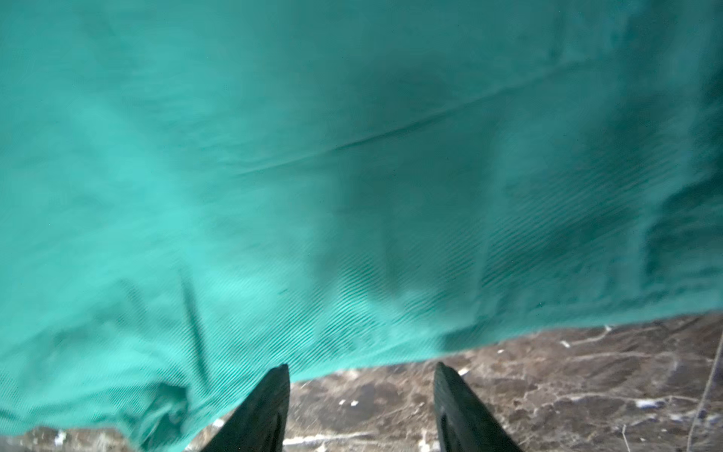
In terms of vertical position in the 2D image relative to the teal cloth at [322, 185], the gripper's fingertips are further down.
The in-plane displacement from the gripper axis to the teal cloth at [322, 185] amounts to 1.5 cm left and 5.7 cm up.
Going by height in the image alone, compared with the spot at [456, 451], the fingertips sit higher.
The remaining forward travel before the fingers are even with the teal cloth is 3.7 cm.
